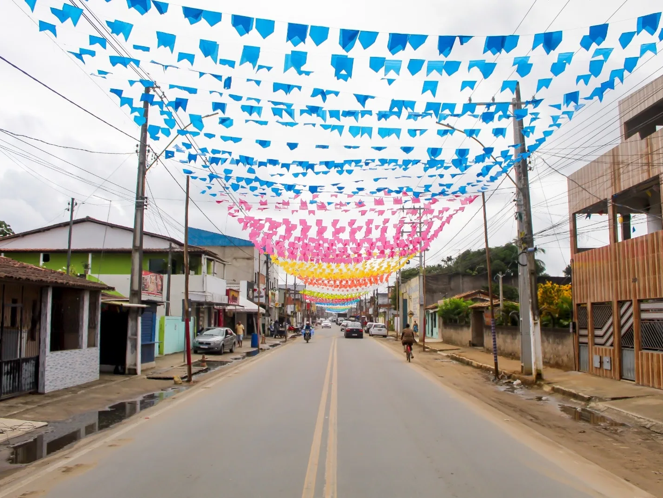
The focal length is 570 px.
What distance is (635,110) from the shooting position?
16.9 metres

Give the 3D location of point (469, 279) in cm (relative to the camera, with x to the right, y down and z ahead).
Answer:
(1429, 312, 5882)

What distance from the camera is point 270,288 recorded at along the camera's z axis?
79178mm

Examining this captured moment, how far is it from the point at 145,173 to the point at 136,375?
22.5 feet

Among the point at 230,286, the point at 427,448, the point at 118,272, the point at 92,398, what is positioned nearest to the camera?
the point at 427,448

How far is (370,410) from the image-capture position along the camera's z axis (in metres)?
11.8

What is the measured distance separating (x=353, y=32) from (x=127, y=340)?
1510cm

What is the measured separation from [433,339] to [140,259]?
3726 centimetres

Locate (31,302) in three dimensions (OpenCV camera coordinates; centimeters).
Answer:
(-791, 142, 1504)

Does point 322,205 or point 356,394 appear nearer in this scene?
point 356,394

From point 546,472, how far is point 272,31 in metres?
6.71

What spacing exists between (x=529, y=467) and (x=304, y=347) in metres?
31.2

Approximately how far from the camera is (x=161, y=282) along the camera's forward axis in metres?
29.8

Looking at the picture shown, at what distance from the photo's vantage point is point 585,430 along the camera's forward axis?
10.5 meters

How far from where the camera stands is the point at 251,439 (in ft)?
28.7

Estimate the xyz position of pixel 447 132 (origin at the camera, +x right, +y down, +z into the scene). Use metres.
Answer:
(3.09, -3.10, 15.13)

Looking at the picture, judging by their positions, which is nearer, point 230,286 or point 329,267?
point 329,267

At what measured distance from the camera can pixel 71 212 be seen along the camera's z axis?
116 feet

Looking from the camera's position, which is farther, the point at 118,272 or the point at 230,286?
the point at 230,286

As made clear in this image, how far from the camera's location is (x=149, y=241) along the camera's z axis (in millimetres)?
38483

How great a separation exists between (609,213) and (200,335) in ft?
67.4

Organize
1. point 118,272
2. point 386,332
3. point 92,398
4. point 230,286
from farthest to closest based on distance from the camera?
point 386,332 > point 230,286 > point 118,272 > point 92,398

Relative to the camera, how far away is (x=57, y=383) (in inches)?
599
